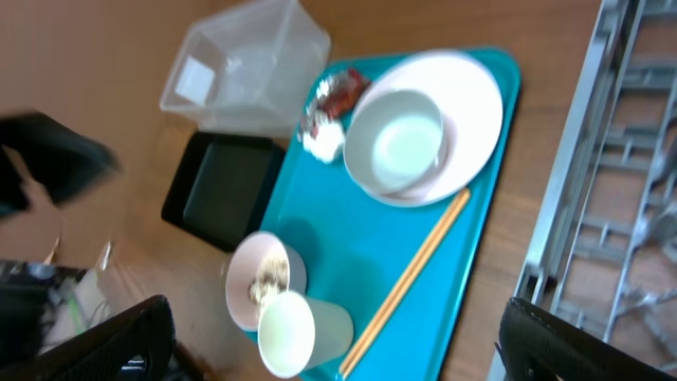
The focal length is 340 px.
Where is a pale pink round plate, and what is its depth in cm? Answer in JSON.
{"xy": [442, 73], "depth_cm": 39.8}
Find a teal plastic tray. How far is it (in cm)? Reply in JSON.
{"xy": [355, 237], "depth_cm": 42.1}
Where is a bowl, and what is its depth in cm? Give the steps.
Pixel: (396, 144)
Edge pixels: (344, 154), (444, 129)
Size in pixels = sqrt((444 - 344)^2 + (154 - 129)^2) = 103 px
Physical size: about 11.7 cm
Distance from the camera = focal length * physical size / size in pixels = 340 * 11.7 / 103 = 38.6 cm
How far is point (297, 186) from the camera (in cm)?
51.0
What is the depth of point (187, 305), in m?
0.59
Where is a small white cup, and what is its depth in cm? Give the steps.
Pixel: (304, 324)
Edge pixels: (259, 347), (344, 309)
Size in pixels = sqrt((344 - 259)^2 + (347 - 309)^2) = 93 px
Physical size: about 9.8 cm
Distance from the camera = focal length * physical size / size in pixels = 340 * 9.8 / 93 = 35.8 cm
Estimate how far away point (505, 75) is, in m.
0.36
